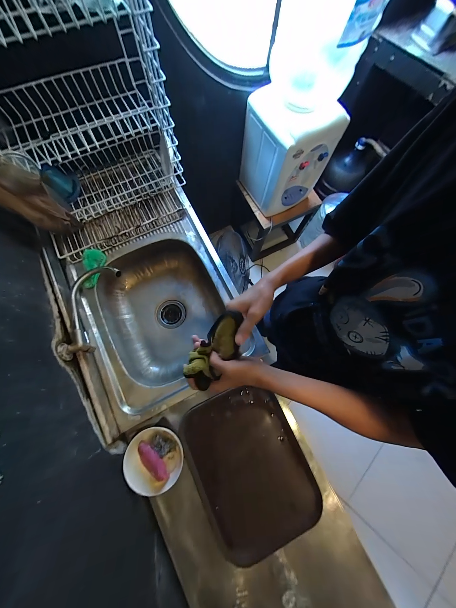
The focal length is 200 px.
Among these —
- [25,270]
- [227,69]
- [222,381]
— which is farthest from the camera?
[227,69]

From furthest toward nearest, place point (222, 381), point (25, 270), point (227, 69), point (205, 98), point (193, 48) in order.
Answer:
point (205, 98) > point (227, 69) > point (193, 48) > point (25, 270) > point (222, 381)

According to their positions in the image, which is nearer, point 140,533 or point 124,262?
point 140,533

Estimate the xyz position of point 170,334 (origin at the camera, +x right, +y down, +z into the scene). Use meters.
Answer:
(-0.218, 0.118, 0.771)

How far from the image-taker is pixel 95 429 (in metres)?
0.49

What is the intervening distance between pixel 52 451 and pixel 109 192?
78.7cm

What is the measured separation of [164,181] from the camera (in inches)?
29.16

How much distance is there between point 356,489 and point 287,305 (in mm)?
1479

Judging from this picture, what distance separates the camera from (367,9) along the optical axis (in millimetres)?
492

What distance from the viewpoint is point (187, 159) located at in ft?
3.79

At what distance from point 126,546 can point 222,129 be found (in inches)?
61.89

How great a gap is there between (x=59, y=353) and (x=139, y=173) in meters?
0.70

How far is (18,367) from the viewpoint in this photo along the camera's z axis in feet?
1.30

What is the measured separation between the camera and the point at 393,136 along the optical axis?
1160 mm

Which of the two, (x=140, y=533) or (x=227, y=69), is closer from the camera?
(x=140, y=533)

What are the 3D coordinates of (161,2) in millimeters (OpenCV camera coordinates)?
(-176, -796, 533)

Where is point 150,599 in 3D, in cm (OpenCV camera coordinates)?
(-16.8, 64.4, 44.0)

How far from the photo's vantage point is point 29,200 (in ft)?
1.70

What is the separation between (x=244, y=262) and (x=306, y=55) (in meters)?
0.80

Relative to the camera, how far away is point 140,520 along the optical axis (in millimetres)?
557

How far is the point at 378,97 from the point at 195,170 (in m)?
0.99

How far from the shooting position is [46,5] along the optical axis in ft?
1.17

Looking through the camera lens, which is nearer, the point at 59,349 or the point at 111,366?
the point at 59,349
